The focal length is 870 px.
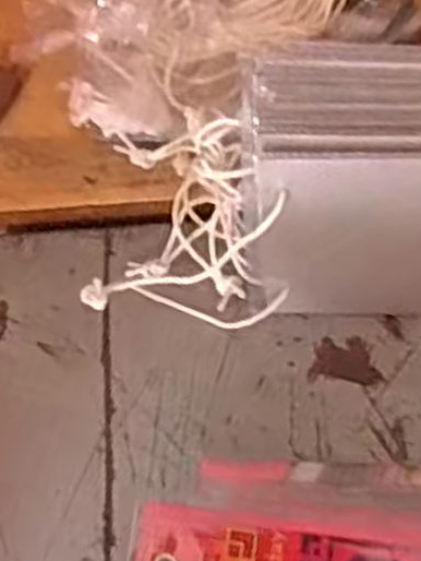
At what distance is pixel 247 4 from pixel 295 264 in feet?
0.408

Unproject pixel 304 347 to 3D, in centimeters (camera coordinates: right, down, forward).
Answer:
(4.3, 3.0, 39.8)

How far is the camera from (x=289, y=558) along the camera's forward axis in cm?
29.2

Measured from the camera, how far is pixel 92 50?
15.40 inches

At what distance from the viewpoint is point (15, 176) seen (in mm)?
424

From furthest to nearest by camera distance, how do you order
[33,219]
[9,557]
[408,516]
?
[33,219] → [9,557] → [408,516]

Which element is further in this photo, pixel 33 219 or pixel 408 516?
pixel 33 219

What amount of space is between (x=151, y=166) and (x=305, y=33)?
9.7 centimetres

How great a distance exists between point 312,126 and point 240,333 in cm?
11.7

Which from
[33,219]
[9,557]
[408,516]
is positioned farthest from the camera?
[33,219]

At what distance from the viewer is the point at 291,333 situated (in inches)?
15.77

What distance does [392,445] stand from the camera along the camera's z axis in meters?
0.381

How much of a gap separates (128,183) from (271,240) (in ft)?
0.258

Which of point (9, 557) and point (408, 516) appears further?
point (9, 557)

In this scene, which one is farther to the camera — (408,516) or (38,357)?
(38,357)

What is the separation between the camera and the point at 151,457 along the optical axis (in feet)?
1.277

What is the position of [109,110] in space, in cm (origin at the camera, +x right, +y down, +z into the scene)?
(-4.7, -8.0, 40.6)

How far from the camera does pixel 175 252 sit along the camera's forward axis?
0.407 metres

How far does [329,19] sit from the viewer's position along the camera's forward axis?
1.338 feet

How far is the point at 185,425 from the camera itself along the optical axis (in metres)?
0.393

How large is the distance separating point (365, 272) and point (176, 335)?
0.092 metres

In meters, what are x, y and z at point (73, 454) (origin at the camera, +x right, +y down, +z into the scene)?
(-0.060, 0.076, 0.394)

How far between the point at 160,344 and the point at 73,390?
0.044 m
